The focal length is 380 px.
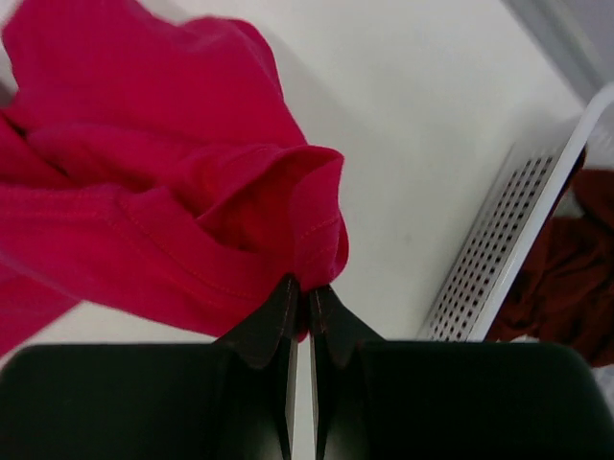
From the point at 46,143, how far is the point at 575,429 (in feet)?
0.901

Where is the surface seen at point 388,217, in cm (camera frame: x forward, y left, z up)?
(36.9, -8.2, 1.1)

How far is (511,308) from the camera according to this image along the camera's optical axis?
1.100 ft

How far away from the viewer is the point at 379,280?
38.0cm

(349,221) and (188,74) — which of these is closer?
(188,74)

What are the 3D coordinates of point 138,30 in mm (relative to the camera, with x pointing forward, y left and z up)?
(220, 97, 117)

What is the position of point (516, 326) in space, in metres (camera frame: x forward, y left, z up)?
(0.346, -0.197, -0.090)

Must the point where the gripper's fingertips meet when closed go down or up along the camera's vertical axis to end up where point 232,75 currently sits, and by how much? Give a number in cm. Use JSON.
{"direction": "up", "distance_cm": 11.6}

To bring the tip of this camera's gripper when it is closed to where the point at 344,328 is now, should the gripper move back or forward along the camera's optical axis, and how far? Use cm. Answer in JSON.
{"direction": "back", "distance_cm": 6.1}

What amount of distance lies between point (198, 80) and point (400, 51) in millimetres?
201

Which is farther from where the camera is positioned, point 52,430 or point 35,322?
point 35,322

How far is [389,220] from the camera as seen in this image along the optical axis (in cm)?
37.1

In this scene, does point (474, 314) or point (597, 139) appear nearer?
point (474, 314)

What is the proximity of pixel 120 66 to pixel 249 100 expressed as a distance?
7.8 centimetres

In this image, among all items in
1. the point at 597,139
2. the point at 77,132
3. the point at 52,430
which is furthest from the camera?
the point at 597,139

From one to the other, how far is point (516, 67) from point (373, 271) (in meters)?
0.251

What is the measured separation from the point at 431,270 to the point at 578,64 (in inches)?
10.52

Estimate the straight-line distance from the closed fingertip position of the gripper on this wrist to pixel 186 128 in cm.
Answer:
13.9

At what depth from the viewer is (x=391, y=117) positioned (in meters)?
0.350

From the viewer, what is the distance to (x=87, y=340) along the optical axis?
1.031ft

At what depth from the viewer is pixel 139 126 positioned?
0.230 m

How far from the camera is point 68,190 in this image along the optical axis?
0.239 m

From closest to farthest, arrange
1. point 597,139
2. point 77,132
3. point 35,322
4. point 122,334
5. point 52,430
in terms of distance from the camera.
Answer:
1. point 52,430
2. point 77,132
3. point 35,322
4. point 122,334
5. point 597,139

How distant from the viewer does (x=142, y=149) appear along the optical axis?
224 mm

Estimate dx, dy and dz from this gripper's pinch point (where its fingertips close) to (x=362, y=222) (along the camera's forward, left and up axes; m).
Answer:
(0.214, -0.056, 0.026)

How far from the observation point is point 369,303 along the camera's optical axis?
382 millimetres
